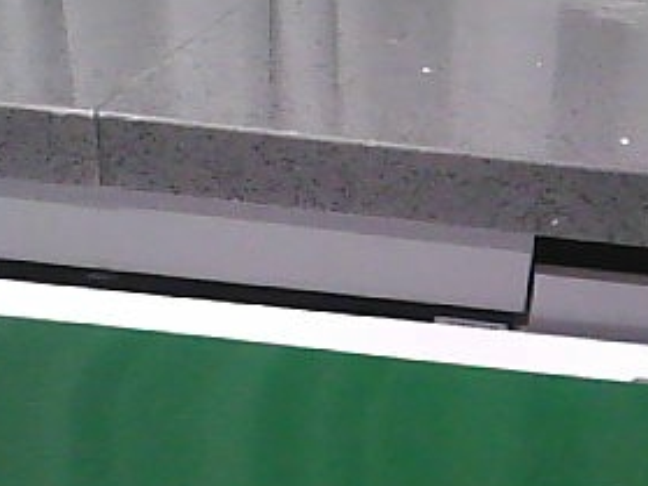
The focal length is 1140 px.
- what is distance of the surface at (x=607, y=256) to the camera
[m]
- 0.584 m.
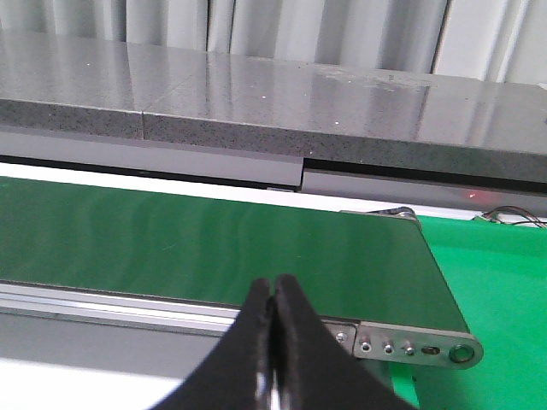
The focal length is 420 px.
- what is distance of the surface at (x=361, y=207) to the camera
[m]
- 0.581 m.
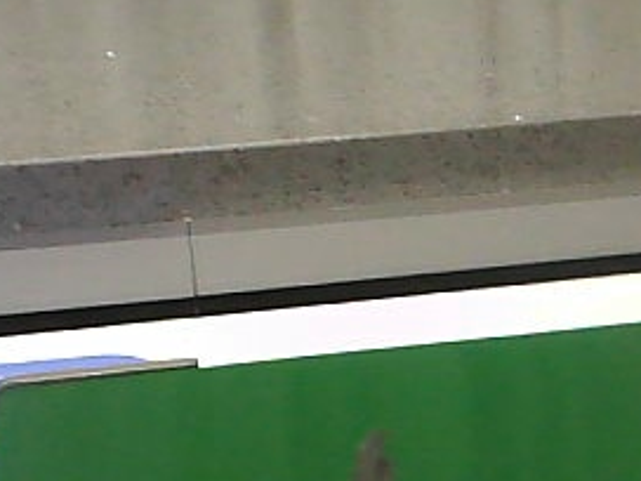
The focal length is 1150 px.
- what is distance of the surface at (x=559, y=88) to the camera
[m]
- 0.653 m.
